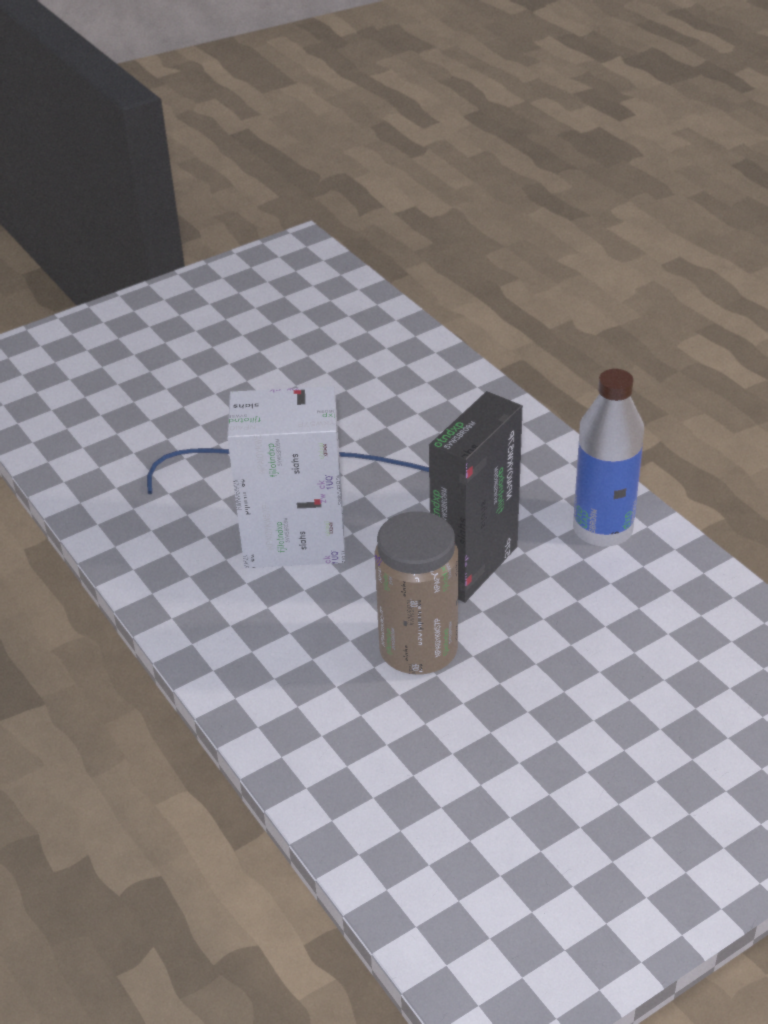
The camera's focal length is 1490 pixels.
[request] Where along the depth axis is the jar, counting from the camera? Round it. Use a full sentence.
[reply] The jar sits 4 ft from the camera.
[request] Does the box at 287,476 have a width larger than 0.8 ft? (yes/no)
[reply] No
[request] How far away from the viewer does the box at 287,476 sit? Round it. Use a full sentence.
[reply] The depth at the box at 287,476 is 4 ft.
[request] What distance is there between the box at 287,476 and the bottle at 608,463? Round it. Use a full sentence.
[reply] Measured in 3D, the distance from the box at 287,476 to the bottle at 608,463 is 1 ft.
